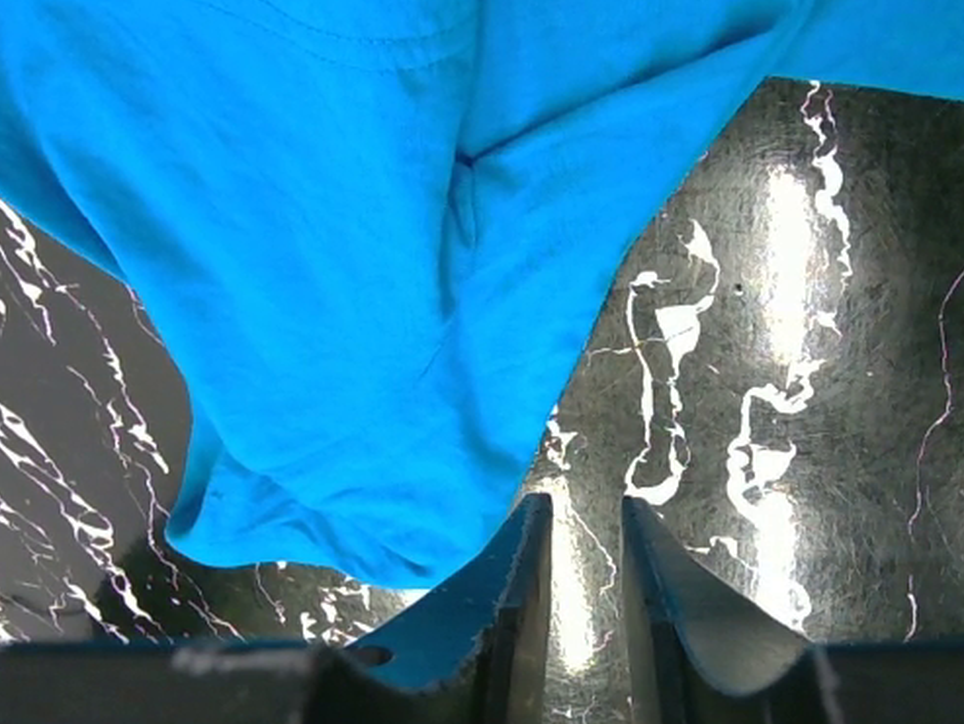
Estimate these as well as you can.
Is the blue t-shirt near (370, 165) within a radius of 4 cm around the gripper fingertips?
no

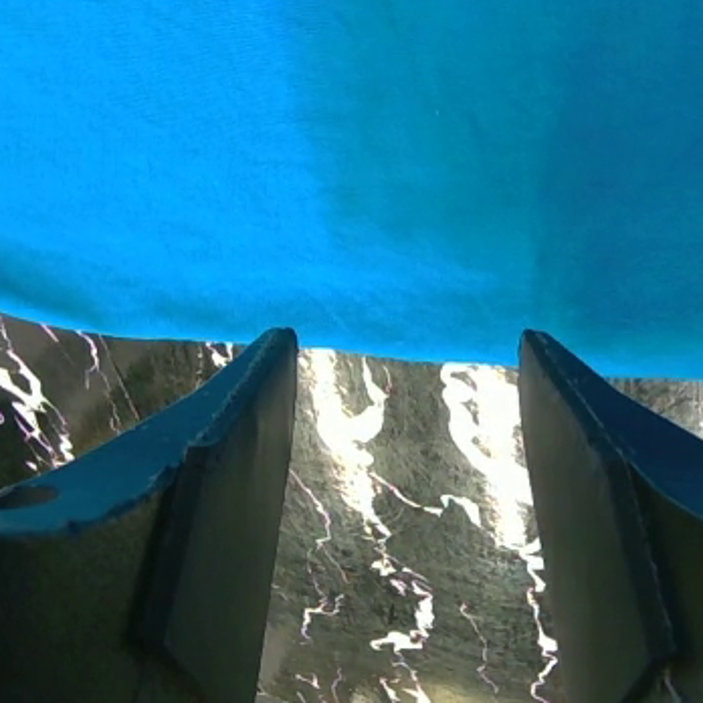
Is the blue cloth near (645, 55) within a radius of 10 cm around the gripper fingertips?
yes

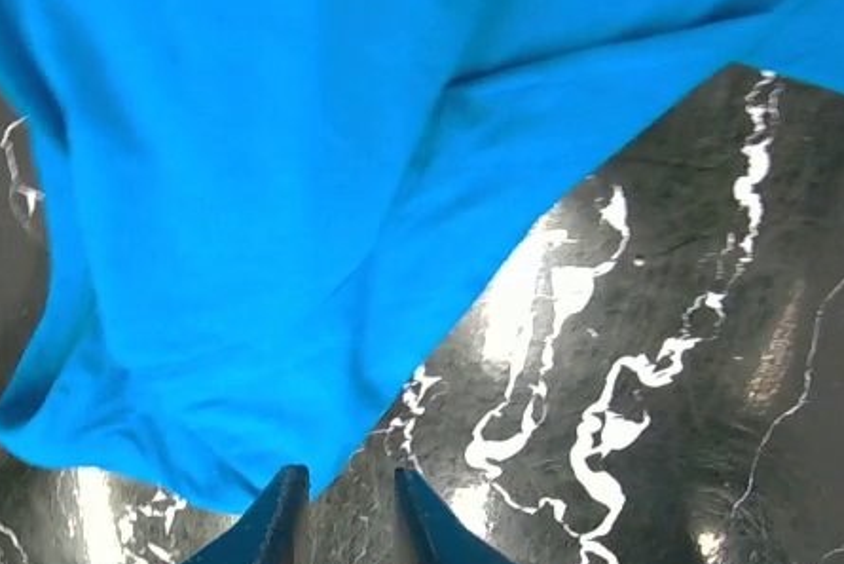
Is the blue t-shirt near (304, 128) within a radius of 7 cm around the gripper fingertips?
no

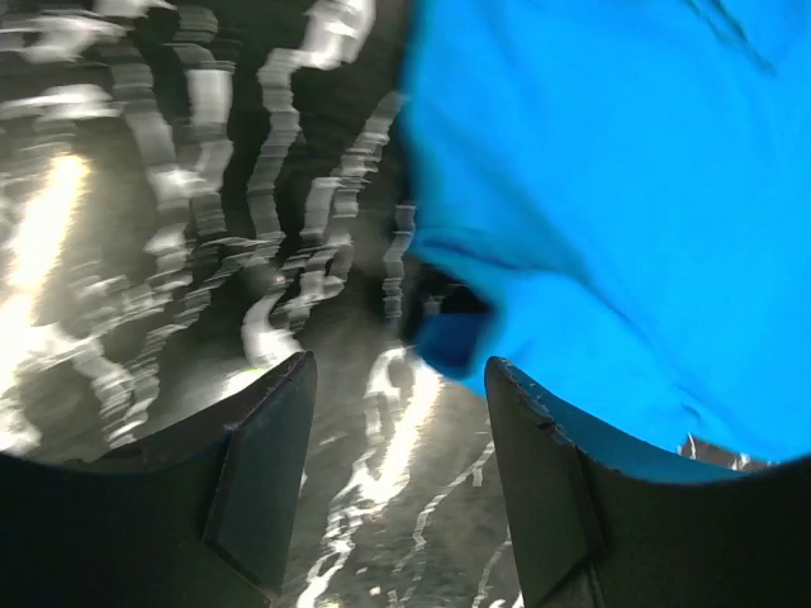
Is the creased blue t-shirt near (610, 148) within a radius of 30 cm around the gripper fingertips?
yes

